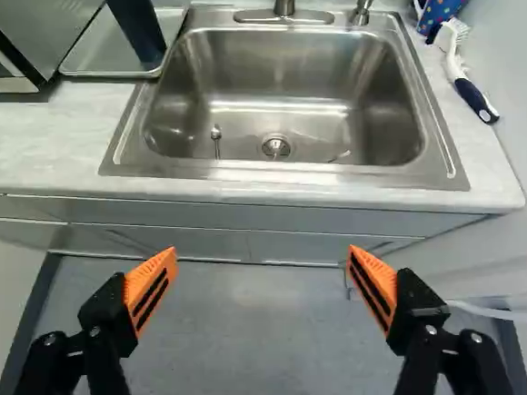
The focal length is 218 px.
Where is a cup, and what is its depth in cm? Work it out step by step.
Location: (132, 19)
Edge pixels: (119, 24), (153, 5)
Apparent span = √((153 - 119)² + (24 - 5)²) = 39 px
Actual span ≈ 7.9 cm
Depth = focal length · actual span / apparent span = 218 · 7.9 / 39 = 44.2 cm
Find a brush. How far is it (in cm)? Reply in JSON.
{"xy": [472, 88], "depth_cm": 42.5}
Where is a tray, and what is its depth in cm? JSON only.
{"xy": [98, 59], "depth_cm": 47.9}
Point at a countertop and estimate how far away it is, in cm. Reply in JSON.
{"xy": [34, 149], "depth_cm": 40.4}
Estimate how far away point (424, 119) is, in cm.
41.8
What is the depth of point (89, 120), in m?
0.430
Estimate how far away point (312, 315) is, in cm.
107.0
